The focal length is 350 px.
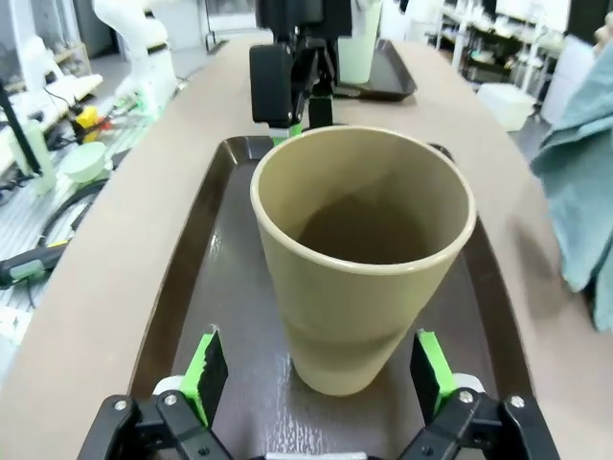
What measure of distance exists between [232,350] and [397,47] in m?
0.862

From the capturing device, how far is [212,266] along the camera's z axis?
1.006 ft

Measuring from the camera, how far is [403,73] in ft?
2.002

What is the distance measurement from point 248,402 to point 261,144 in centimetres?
30.5

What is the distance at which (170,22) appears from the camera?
349.1 cm

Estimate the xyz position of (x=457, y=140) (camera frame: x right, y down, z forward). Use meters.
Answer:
(0.217, -0.145, 0.471)

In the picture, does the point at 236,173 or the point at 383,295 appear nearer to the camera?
the point at 383,295

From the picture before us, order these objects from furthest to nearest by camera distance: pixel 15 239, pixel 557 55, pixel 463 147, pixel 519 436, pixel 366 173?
pixel 557 55 → pixel 15 239 → pixel 463 147 → pixel 366 173 → pixel 519 436

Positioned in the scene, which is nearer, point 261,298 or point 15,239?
point 261,298

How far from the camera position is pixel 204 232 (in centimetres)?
32.8

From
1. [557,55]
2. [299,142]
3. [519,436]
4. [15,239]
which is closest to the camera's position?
[519,436]

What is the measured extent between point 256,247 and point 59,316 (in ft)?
0.686

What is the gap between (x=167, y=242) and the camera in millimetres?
334

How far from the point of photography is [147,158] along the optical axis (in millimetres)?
445

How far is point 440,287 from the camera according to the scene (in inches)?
11.39

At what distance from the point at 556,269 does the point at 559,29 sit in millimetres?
3190

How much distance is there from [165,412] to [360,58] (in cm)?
60.5

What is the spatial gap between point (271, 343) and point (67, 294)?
217 millimetres

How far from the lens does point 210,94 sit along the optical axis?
0.589 metres

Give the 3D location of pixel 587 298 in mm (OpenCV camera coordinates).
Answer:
(285, 62, 274)

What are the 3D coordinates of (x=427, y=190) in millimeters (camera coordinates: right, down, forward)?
(55, -23, 157)

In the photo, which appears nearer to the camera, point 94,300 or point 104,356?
point 104,356

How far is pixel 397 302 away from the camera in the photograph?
0.117 m
